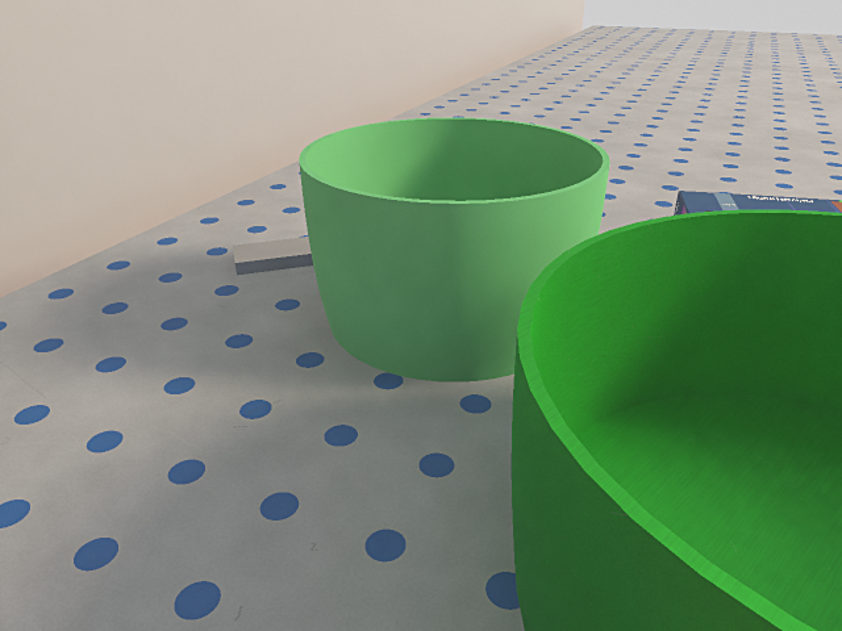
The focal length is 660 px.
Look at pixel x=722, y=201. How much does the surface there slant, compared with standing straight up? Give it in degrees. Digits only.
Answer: 90
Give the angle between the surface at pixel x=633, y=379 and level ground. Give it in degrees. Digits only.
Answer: 85
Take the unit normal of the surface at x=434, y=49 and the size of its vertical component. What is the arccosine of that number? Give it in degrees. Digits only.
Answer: 90
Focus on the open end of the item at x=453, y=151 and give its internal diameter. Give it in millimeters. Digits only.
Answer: 116
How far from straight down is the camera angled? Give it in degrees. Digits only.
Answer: 61
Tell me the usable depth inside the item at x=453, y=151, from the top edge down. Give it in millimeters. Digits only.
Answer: 71
